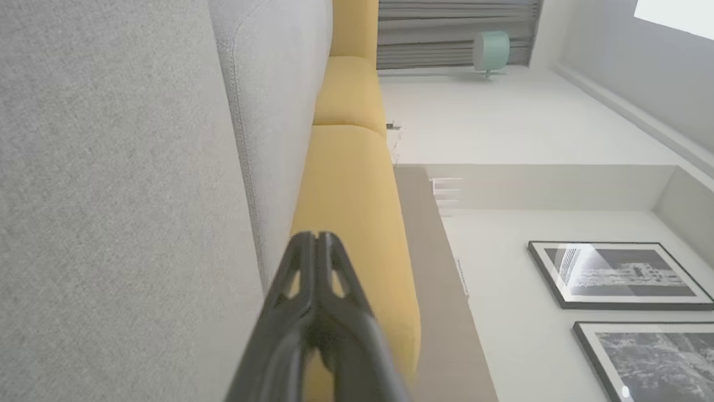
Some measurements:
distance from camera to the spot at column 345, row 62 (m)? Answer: 2.70
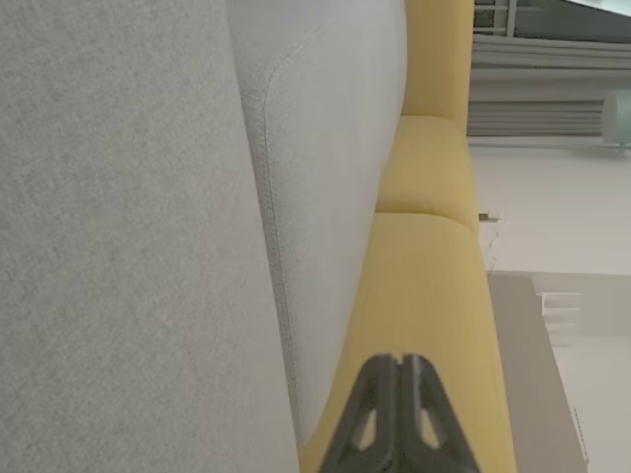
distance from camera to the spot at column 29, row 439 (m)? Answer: 0.19
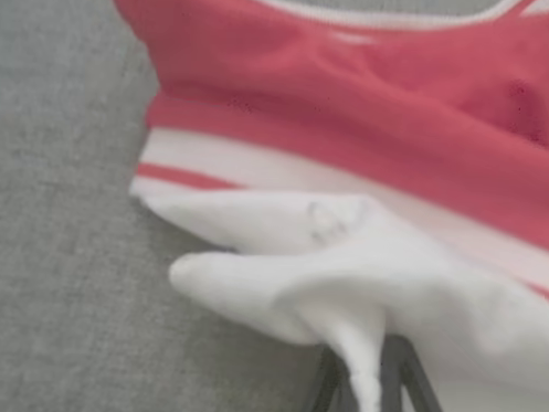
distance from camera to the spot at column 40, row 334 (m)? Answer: 0.10
